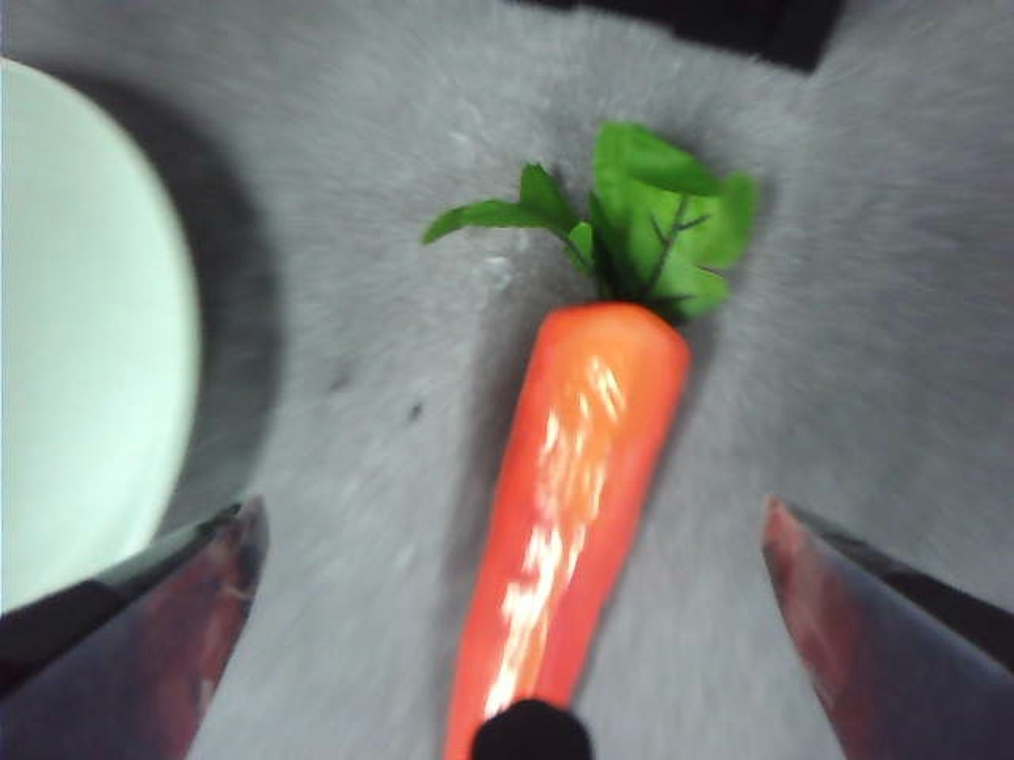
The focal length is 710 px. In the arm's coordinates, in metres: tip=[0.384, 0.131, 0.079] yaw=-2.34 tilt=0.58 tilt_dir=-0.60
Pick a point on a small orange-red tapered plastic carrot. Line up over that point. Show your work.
Small orange-red tapered plastic carrot: pixel (571, 459)
Where the gripper would land: (531, 516)
Offset right in the picture: about 0.009 m
Offset up in the picture: about 0.013 m
Picture right, in the arm's axes = (cos(yaw), sin(yaw)) = (cos(-2.34), sin(-2.34)) = (-0.696, -0.718)
Picture up, in the arm's axes = (-sin(yaw), cos(yaw)) = (0.718, -0.696)
Move = offset right * picture right + offset up * picture up = 0.009 * (-0.696, -0.718) + 0.013 * (0.718, -0.696) = (0.003, -0.016) m
New position = tip + move = (0.384, 0.131) + (0.003, -0.016) = (0.387, 0.115) m
Length of the move = sqrt(0.003^2 + (-0.016)^2) = 0.016 m
Lined up to begin with (within 0.02 m)? 0.016 < 0.02, so yes
